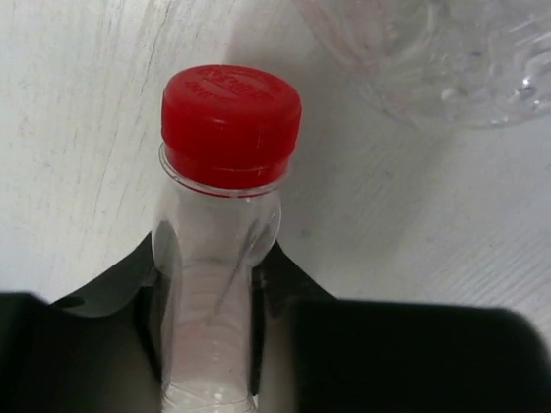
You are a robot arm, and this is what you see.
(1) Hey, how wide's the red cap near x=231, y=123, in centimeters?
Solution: Something like 3.6 cm.
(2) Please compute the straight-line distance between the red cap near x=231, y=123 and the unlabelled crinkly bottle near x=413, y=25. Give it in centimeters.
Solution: About 6.2 cm.
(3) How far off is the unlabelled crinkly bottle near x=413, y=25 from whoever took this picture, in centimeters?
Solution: 10.8 cm, roughly.
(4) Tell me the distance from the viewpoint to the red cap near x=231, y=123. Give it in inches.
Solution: I'd estimate 3.6 in.
